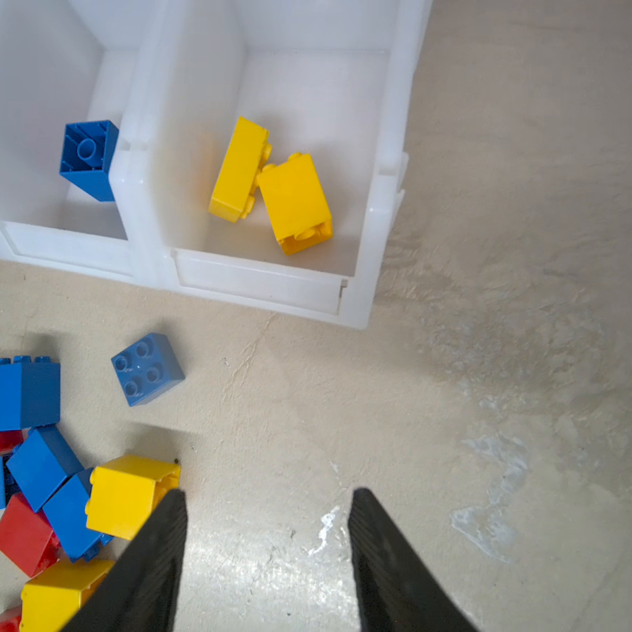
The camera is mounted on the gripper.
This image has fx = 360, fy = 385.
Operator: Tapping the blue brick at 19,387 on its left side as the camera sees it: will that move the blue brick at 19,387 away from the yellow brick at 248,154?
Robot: No.
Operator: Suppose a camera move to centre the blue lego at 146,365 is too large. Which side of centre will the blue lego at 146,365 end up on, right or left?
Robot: Right.
